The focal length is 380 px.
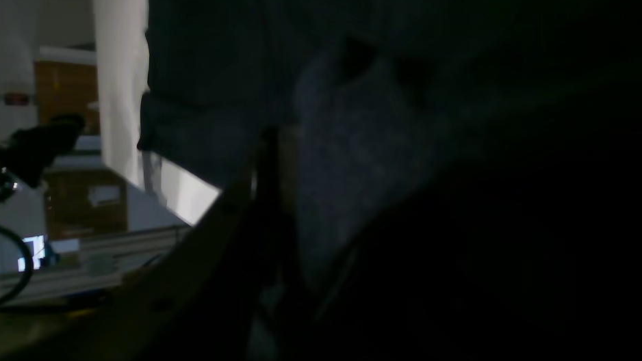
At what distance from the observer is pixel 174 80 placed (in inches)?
16.71

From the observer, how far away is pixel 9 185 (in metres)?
0.42

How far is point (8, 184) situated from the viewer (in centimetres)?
41.8

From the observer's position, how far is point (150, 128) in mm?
476

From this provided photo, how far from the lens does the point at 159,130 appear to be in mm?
459

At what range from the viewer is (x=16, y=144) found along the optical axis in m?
0.42

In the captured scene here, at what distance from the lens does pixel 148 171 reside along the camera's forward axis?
0.54m
